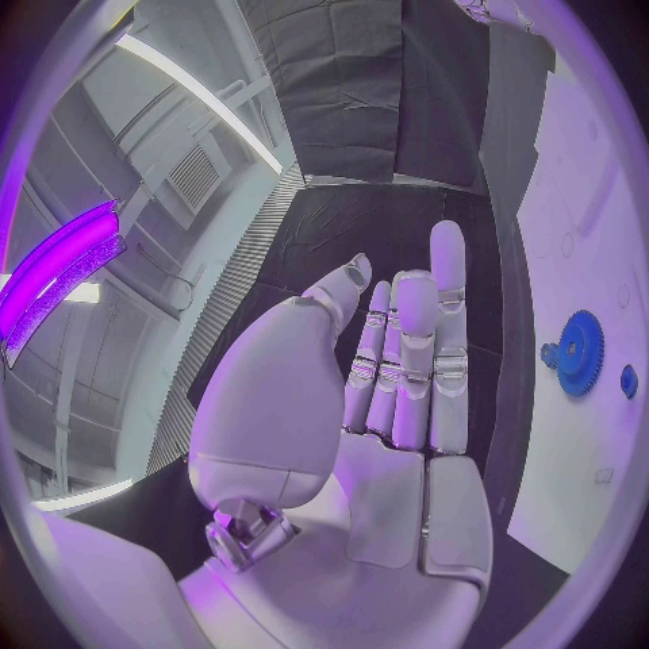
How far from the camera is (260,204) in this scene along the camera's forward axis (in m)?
1.377

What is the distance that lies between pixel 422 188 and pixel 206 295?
1644 millimetres

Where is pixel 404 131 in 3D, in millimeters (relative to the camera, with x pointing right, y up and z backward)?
(374, 761, -660)

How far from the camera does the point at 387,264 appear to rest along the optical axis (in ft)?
2.409

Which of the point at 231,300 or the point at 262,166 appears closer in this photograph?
the point at 231,300

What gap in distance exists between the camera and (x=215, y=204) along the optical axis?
1.529m

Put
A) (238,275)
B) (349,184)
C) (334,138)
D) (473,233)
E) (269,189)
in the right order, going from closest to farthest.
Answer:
(473,233), (334,138), (349,184), (238,275), (269,189)

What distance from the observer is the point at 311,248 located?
2.957ft

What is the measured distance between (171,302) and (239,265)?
977 mm

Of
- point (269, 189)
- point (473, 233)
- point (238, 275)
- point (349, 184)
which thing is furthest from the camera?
point (269, 189)

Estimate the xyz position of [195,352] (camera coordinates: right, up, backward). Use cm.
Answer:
(-98.0, -15.5, -114.1)

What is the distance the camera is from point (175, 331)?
1.350 meters

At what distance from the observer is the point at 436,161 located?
70.2cm

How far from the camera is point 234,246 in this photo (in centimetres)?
134.2

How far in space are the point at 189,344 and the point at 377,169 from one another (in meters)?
1.616

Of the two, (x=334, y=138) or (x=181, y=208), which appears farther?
(x=181, y=208)

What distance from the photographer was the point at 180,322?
1.349 meters

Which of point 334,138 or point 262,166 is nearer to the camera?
point 334,138

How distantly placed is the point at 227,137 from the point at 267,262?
1.430 meters

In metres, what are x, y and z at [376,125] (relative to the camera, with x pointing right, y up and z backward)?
(0.233, 0.779, -0.669)

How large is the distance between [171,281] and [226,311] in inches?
40.66

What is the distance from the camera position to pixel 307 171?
1054mm

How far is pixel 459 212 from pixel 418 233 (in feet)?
0.839
